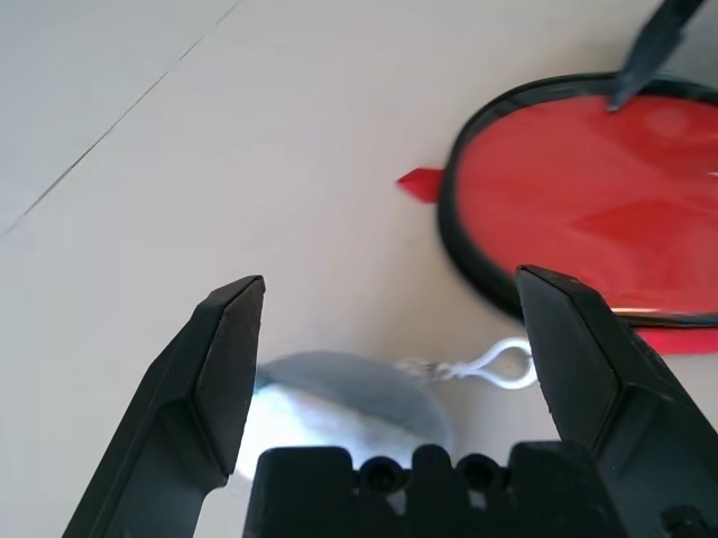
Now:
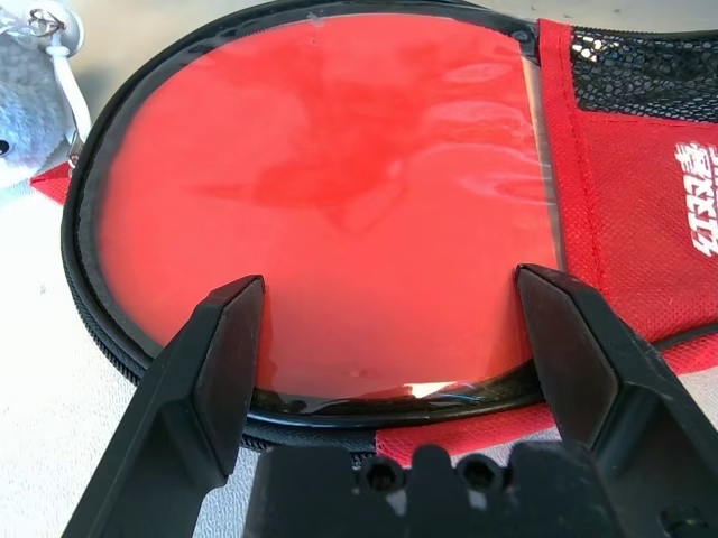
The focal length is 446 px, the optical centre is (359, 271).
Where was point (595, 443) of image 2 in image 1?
on the gripper
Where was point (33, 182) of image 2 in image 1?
[402, 183]
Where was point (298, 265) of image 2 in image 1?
[576, 240]
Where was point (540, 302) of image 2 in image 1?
on the gripper
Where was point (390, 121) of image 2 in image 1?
[633, 162]
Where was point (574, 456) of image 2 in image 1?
on the gripper
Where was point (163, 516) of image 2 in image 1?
on the gripper
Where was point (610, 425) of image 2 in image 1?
on the gripper
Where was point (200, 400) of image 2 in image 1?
on the gripper
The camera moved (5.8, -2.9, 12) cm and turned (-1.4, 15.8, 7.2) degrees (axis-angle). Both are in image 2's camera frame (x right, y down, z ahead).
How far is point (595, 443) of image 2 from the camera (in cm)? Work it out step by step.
Match in image 1: it moves with the camera, so can't triangulate
Estimated depth ≈ 7.7 cm
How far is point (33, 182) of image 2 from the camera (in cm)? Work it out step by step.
Match in image 1: (402, 183)
Lens distortion: small
Corrected for the turn = (402, 183) rotated by (1.4, -15.8, -7.2) degrees = (266, 173)
Shift in x = 266 − 33 = 233 px
Pixels from centre = 266 − 359 = -93 px
Depth = (focal length × move right − pixels from centre × move ahead) ÷ shift = (446 × 5.8 − (-93) × 12) ÷ 233 = (2586.8 − (-1116)) ÷ 233 = 3702.8 ÷ 233 = 15.9 cm
